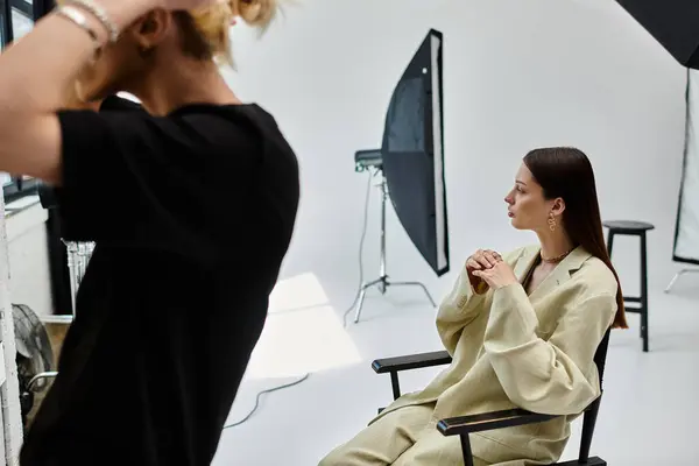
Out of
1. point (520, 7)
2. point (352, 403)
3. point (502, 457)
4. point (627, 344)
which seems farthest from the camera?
point (520, 7)

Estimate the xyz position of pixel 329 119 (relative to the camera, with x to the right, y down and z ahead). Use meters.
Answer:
(-0.15, -0.86, 5.38)

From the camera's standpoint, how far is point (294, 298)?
16.2 feet

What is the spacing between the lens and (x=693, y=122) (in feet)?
16.0

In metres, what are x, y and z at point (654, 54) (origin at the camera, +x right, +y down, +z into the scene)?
(2.28, -1.34, 5.32)

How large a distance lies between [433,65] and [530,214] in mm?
1077

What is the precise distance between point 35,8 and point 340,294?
3131mm

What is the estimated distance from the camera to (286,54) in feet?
17.3

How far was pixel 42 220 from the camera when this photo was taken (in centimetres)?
314

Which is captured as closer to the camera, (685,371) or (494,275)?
(494,275)

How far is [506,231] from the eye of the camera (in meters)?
5.46

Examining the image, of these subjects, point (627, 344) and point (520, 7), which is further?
point (520, 7)

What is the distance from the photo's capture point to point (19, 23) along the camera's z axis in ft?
10.7

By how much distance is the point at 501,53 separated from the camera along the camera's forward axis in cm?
531

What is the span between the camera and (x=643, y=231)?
3.80 metres

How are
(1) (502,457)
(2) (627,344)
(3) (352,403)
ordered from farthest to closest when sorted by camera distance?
(2) (627,344) → (3) (352,403) → (1) (502,457)

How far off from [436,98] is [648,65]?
3.19 meters

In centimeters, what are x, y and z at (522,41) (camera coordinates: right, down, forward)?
(129, -143, 529)

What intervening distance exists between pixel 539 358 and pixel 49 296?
2.56m

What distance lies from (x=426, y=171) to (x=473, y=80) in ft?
8.69

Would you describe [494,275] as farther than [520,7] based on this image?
No

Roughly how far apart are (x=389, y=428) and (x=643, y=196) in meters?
4.16

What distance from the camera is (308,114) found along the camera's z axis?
5.36 metres
